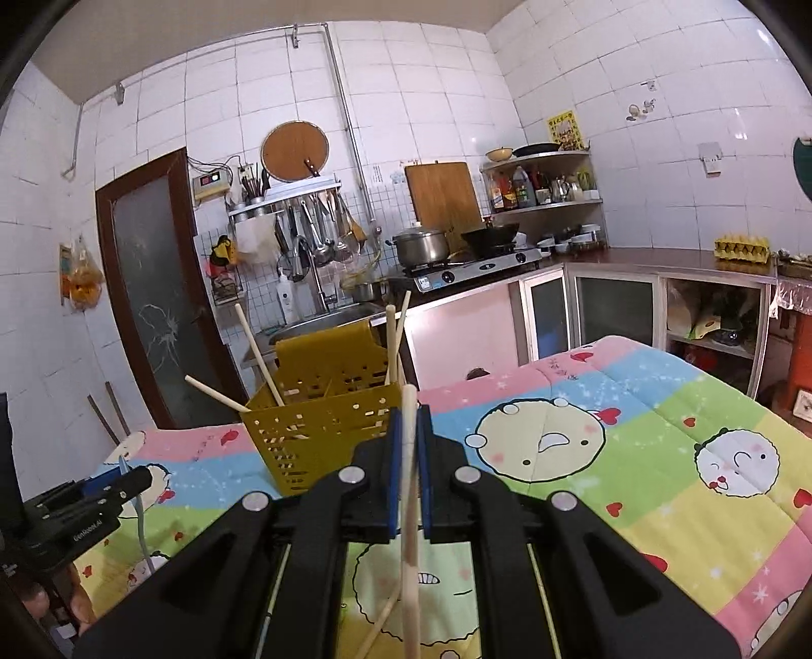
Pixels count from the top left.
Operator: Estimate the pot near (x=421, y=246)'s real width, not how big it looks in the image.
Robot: 23.0 cm.
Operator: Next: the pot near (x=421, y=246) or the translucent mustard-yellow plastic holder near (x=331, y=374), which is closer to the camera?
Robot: The translucent mustard-yellow plastic holder.
